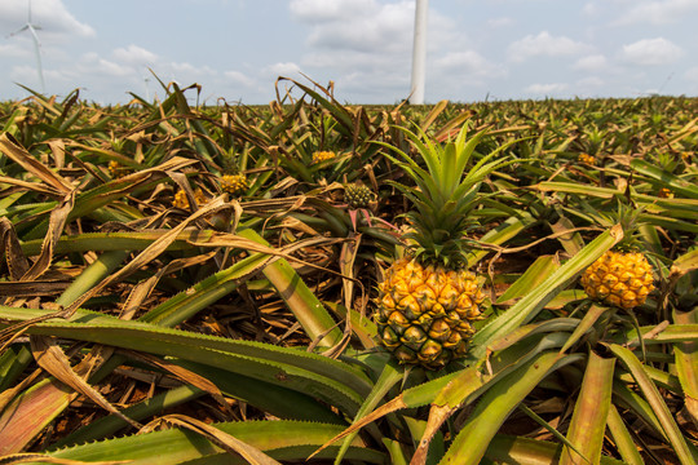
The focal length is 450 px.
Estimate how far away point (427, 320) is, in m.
0.500
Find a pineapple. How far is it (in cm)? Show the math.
Location: (434, 257)
Edge pixels: (422, 366), (463, 128)
Size in pixels = sqrt((463 - 422)^2 + (366 - 128)^2) = 242 px
Physical size ≈ 28.1 cm
Depth = focal length * physical size / size in pixels = 450 * 28.1 / 242 = 52.3 cm
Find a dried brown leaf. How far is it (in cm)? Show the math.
Location: (67, 373)
Edge pixels: (30, 339), (140, 426)
Size in pixels = sqrt((140 - 30)^2 + (426 - 339)^2) = 140 px
Physical size ≈ 14.7 cm
Depth = focal length * physical size / size in pixels = 450 * 14.7 / 140 = 47.2 cm
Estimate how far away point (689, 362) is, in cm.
62.6
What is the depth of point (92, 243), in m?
0.641
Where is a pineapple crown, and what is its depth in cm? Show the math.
Location: (442, 193)
Edge pixels: (437, 262), (464, 125)
Size in pixels = sqrt((464 - 437)^2 + (262 - 125)^2) = 140 px
Physical size ≈ 16.6 cm
Depth = focal length * physical size / size in pixels = 450 * 16.6 / 140 = 53.4 cm
